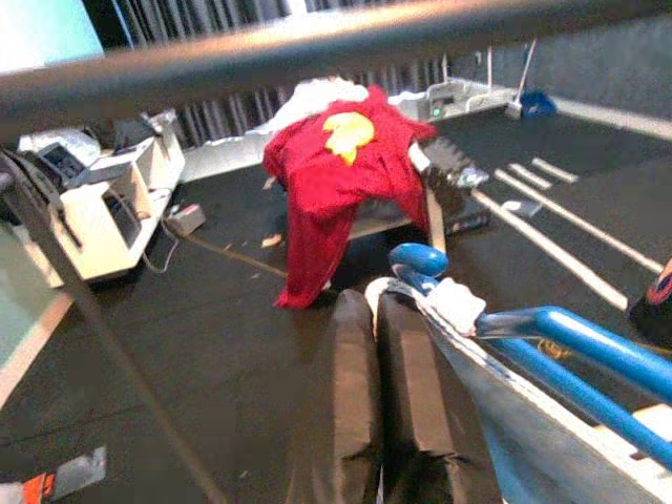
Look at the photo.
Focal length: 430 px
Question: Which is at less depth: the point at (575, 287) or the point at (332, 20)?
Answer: point at (332, 20)

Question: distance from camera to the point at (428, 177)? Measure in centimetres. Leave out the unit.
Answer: 119.5

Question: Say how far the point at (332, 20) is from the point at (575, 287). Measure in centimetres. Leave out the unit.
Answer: 141.6

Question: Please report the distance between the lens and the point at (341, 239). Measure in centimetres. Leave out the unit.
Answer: 129.7

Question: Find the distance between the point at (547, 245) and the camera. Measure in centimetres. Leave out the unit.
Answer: 151.9

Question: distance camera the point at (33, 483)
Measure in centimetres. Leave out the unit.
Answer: 107.0

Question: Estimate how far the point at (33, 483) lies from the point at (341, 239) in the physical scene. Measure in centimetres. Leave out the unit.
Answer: 100.7

